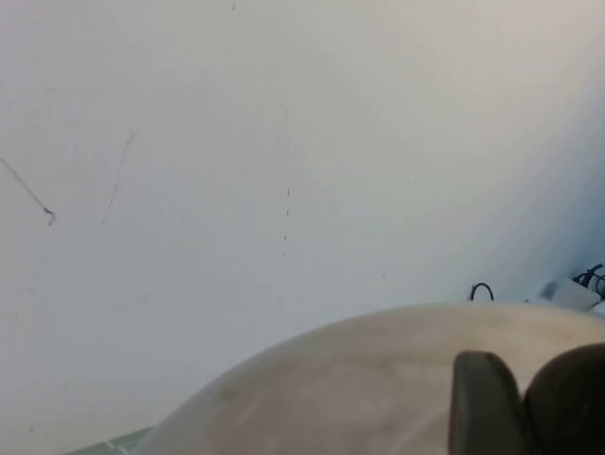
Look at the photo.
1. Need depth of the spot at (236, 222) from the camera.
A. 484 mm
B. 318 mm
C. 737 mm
A
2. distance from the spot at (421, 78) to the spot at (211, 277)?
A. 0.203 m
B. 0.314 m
A
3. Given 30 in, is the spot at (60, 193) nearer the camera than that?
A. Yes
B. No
A
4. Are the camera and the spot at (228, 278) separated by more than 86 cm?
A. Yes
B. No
B
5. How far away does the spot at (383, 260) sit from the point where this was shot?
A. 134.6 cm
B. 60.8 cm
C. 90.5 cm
B
